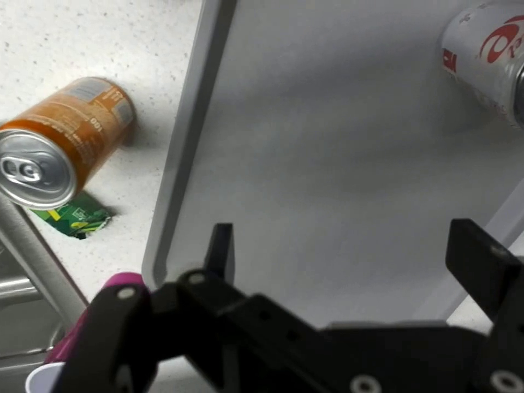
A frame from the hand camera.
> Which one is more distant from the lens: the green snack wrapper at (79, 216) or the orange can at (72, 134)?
The green snack wrapper.
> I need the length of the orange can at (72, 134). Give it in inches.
4.3 in.
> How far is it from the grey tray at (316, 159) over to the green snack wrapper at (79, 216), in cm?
20.8 cm.
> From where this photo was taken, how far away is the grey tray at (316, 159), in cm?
33.6 cm.
